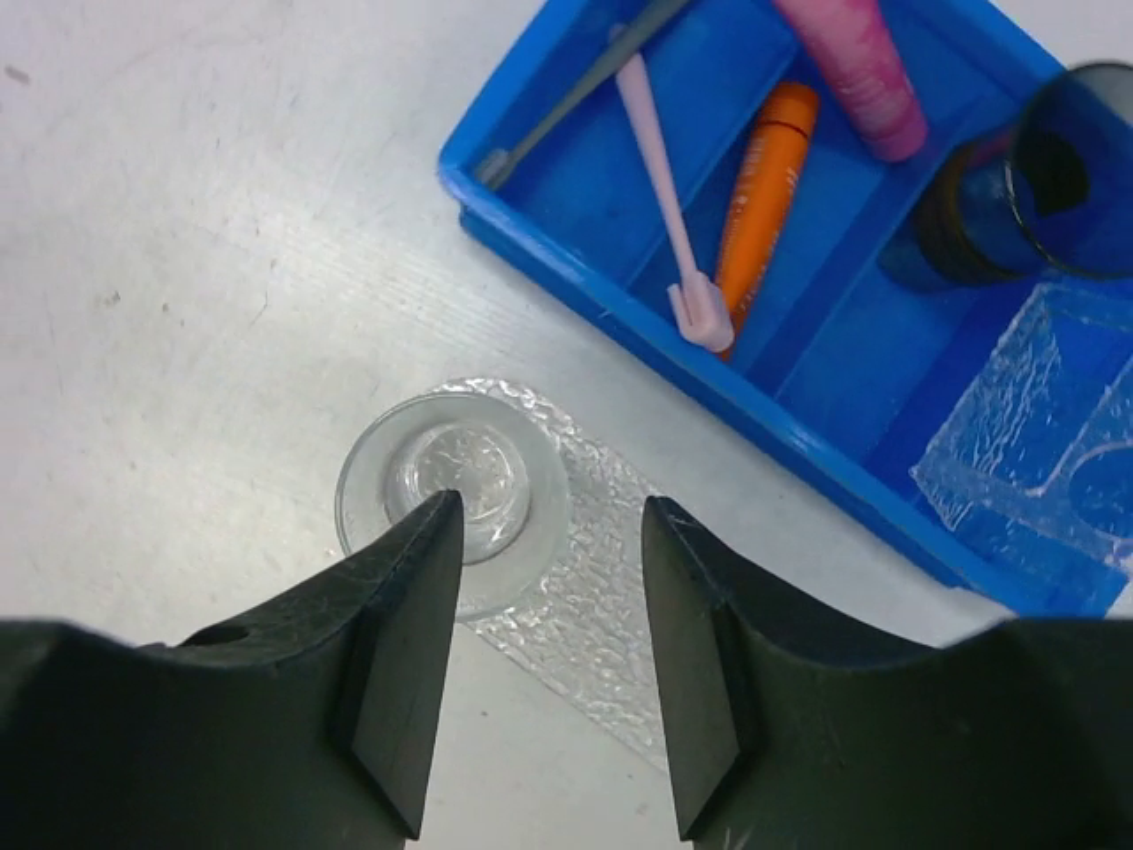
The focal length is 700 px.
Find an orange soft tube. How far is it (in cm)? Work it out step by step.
Pixel: (776, 149)
Opposite edges: (733, 197), (786, 214)
Size in pixels = sqrt((786 - 733)^2 + (214 - 197)^2) = 56 px
True size ≈ 2.7 cm
Depth = focal length * true size / size in pixels = 700 * 2.7 / 56 = 33.8 cm
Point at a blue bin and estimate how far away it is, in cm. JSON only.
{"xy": [852, 370], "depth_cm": 37.3}
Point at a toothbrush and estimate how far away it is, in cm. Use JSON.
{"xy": [698, 300], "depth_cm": 27.6}
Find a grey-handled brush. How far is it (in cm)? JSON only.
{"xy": [498, 167], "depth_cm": 29.1}
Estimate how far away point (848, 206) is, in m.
0.367
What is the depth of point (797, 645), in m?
0.070
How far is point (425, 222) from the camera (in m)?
0.350
